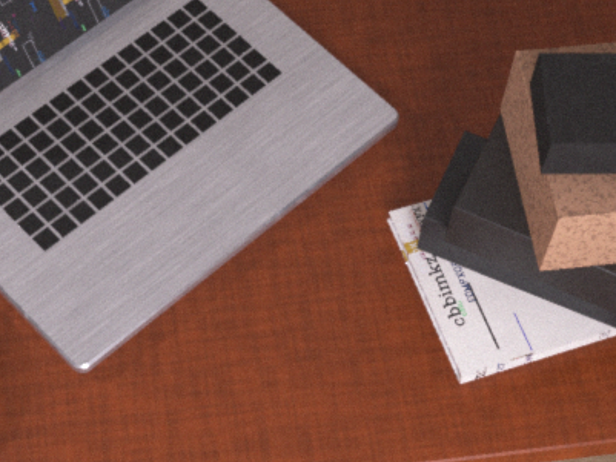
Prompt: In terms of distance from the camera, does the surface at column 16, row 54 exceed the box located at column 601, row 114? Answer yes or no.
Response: yes

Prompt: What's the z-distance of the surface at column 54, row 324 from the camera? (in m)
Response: 1.21

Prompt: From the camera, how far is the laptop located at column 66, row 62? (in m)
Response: 1.34

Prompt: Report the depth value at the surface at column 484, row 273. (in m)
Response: 1.25

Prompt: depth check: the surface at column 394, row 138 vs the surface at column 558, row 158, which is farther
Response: surface at column 394, row 138

